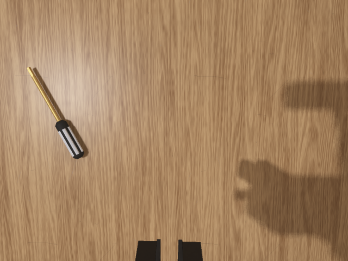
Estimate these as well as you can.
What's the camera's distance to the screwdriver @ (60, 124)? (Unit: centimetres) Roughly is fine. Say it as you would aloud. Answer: twenty-eight centimetres
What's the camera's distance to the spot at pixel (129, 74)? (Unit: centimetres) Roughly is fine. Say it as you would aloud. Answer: twenty-nine centimetres
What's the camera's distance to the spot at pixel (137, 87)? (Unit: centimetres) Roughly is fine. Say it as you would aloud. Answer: twenty-nine centimetres
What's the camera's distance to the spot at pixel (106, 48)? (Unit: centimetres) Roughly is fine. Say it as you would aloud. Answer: twenty-nine centimetres
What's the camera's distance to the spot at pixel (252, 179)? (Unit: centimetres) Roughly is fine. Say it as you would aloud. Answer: thirty-one centimetres
